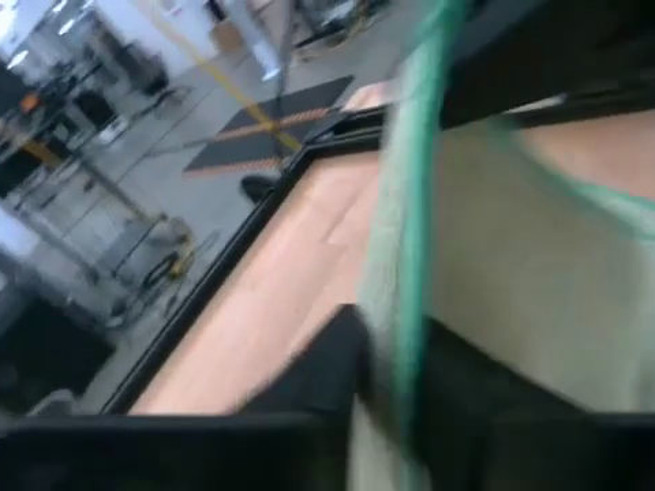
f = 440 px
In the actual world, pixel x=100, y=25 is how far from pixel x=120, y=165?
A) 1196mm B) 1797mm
A

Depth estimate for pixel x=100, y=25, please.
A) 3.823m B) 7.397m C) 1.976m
A

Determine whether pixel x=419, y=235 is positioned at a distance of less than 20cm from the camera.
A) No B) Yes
B

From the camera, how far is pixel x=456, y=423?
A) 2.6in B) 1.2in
A

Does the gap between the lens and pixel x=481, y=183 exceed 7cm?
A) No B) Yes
B

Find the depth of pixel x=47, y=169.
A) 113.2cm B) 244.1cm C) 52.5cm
B

